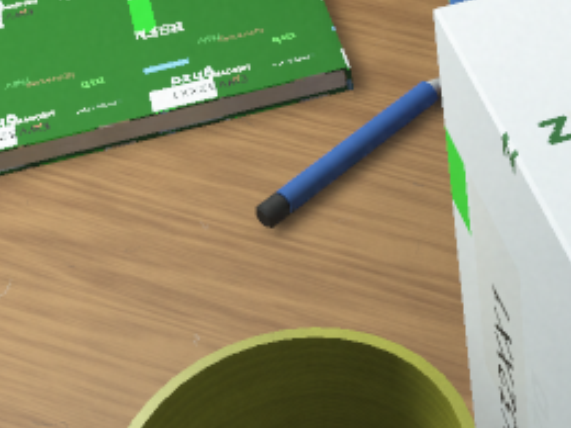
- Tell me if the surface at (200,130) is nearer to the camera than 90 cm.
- Yep
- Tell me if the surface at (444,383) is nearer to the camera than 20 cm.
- Nope
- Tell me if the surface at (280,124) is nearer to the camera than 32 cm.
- Nope
